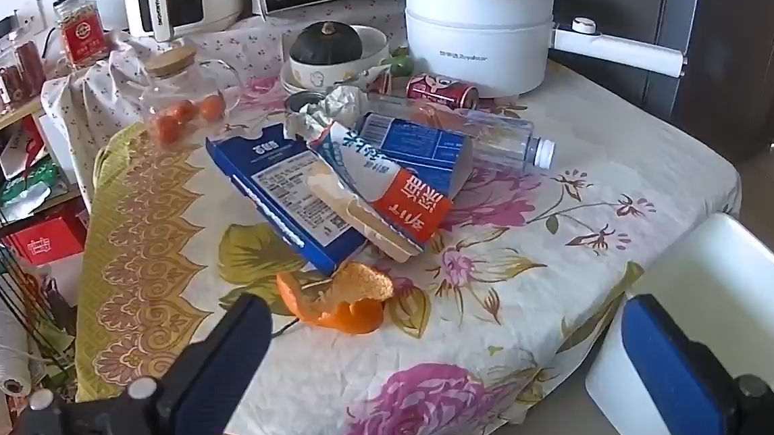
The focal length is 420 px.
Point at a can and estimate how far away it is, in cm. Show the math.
Pixel: (449, 92)
Edges: (408, 83), (478, 100)
Apparent size = √((478 - 408)² + (100 - 83)²) = 72 px
Actual size ≈ 9.7 cm
Depth = focal length × actual size / apparent size = 420 × 9.7 / 72 = 56.6 cm
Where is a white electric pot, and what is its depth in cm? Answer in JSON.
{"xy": [479, 16], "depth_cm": 50.3}
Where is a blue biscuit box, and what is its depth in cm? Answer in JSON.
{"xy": [265, 169], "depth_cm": 34.8}
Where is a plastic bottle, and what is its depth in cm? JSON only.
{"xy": [505, 144], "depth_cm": 43.0}
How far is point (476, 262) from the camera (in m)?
0.36
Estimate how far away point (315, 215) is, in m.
0.34
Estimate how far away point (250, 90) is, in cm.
64.1
